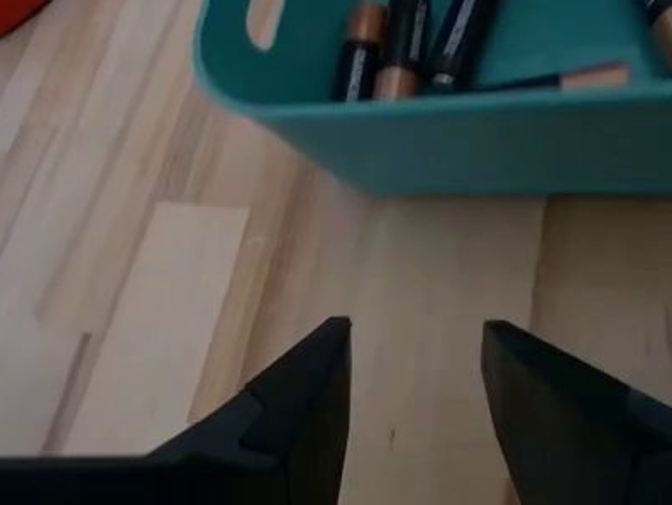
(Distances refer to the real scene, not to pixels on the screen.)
pixel (337, 475)–pixel (530, 299) distance: 7.7cm
range pixel (550, 168) to pixel (457, 382): 5.9cm
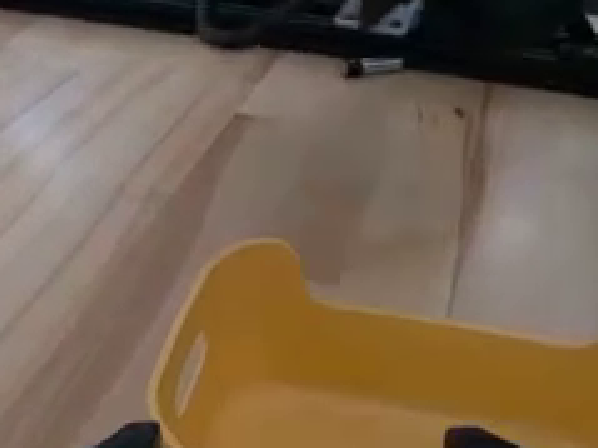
pixel (38, 254)–pixel (546, 166) distance: 27.8cm
range pixel (83, 446) to pixel (409, 264): 17.2cm
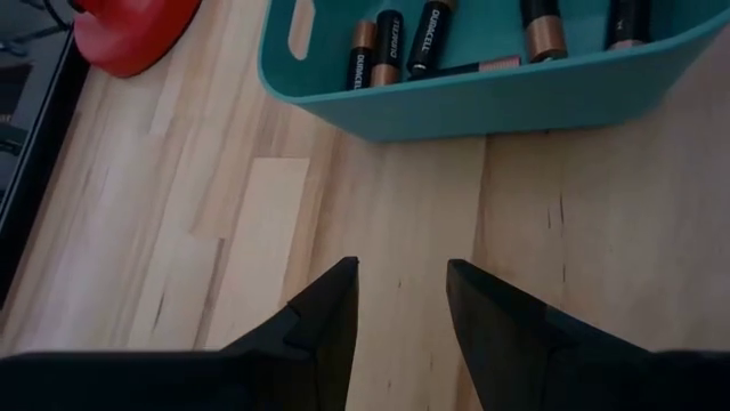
pixel (153, 107)–pixel (419, 191) distance: 23.9cm
range pixel (637, 276) to pixel (340, 82): 15.1cm
